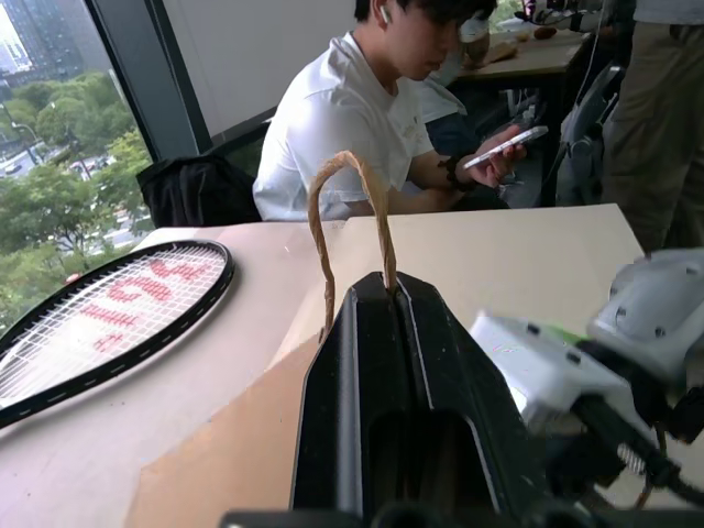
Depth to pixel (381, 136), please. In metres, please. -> Around 0.806 metres
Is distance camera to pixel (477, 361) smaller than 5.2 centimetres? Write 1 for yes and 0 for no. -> 0
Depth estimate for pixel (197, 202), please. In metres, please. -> Around 0.882 metres
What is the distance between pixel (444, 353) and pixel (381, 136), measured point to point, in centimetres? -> Around 78.2 centimetres
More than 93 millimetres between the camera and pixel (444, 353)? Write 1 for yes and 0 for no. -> 0
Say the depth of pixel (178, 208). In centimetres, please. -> Around 96.0 centimetres
